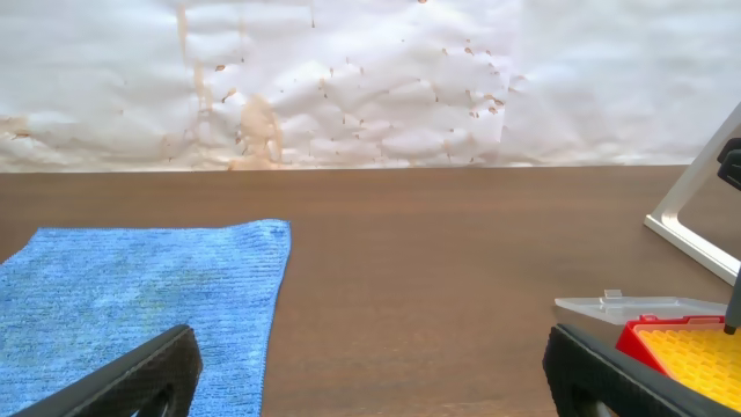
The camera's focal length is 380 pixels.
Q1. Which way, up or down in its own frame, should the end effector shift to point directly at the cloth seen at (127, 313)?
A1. down

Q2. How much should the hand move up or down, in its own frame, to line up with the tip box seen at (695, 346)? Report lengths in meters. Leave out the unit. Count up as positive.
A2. -0.112

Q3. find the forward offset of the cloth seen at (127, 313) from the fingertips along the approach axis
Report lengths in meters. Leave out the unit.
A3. 0.171

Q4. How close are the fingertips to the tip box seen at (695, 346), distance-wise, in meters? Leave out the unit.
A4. 0.265

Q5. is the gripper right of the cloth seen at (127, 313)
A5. Yes

